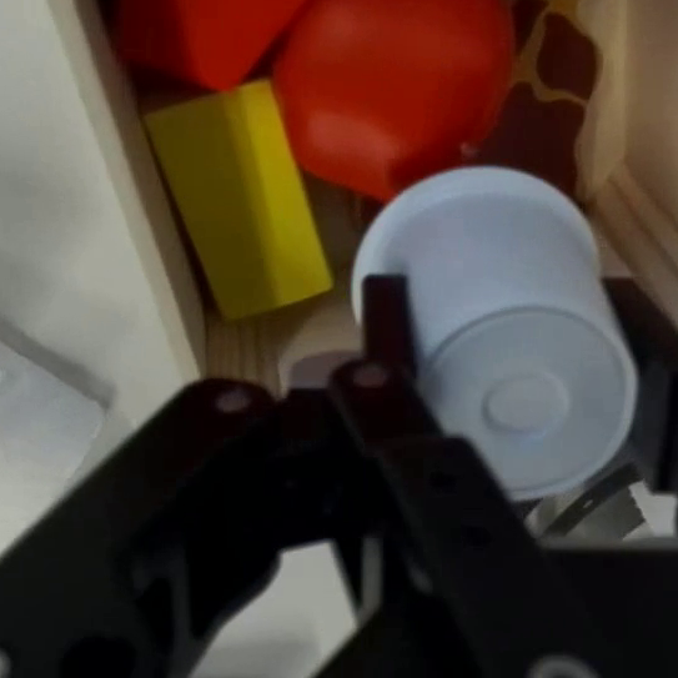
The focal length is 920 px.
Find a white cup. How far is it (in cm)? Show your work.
Pixel: (481, 232)
Edges: (410, 189), (616, 453)
Size in pixels = sqrt((616 - 410)^2 + (453 - 189)^2) = 335 px
Actual size: about 5.9 cm
Depth = focal length * actual size / size in pixels = 920 * 5.9 / 335 = 16.2 cm
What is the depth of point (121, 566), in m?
0.090
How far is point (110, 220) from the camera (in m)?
0.247
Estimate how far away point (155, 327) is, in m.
0.270
